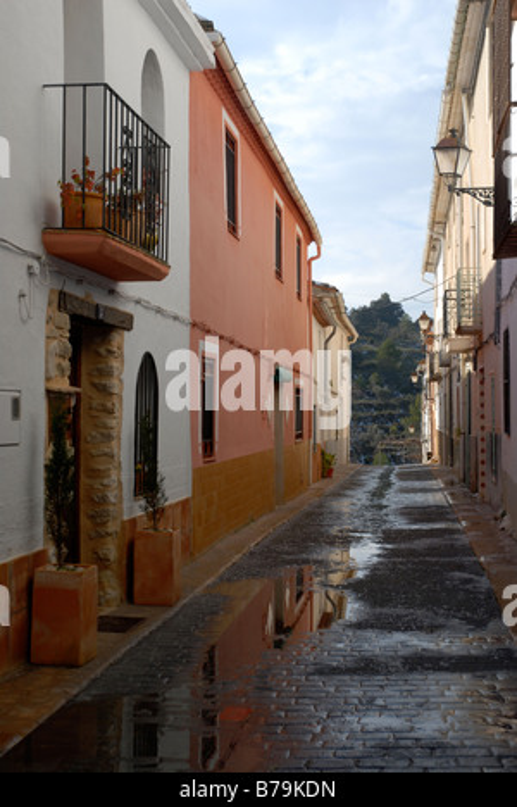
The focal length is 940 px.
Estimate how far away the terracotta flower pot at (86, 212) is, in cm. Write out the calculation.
Edge pixels: (62, 210), (103, 210)
Actual size ≈ 31.0 cm
Size in pixels = 103 − 62 = 41 px
Distance = focal length × actual size ÷ size in pixels = 940 × 31.0 ÷ 41 = 710.7 cm
